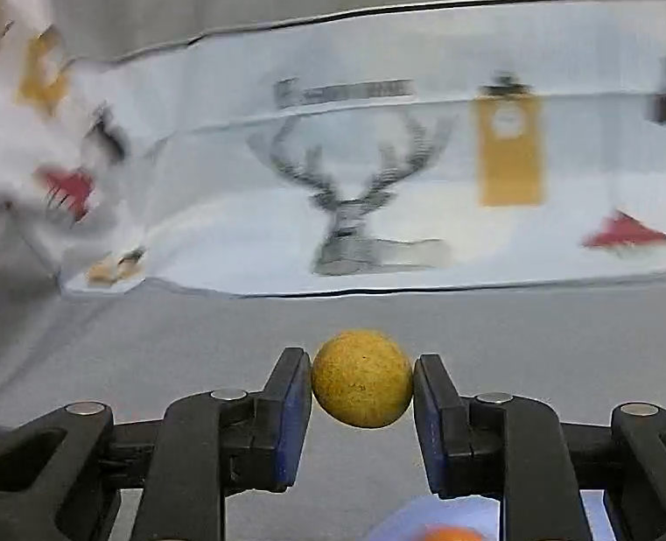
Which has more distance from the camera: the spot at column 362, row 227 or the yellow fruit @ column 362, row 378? spot at column 362, row 227
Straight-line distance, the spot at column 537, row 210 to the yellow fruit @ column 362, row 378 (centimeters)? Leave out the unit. 50.0
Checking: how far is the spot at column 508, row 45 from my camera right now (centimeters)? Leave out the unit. 57.1
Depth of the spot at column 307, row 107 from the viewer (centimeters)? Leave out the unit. 63.7
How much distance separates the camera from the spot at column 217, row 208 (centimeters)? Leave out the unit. 68.4
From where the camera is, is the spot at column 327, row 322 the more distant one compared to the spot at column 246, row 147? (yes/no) no
